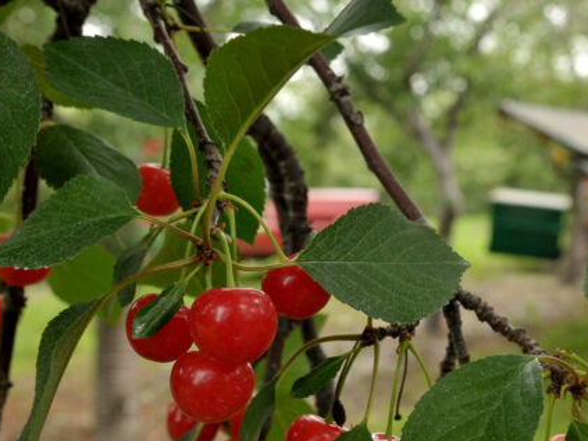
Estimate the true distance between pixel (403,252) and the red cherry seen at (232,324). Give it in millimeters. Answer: 45
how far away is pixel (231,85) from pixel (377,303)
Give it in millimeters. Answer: 63
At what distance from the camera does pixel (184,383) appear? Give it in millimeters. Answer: 253
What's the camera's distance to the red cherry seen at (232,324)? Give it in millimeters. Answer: 246
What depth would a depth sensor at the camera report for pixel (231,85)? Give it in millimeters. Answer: 244
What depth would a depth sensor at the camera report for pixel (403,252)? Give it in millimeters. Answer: 244
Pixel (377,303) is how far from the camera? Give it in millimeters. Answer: 242
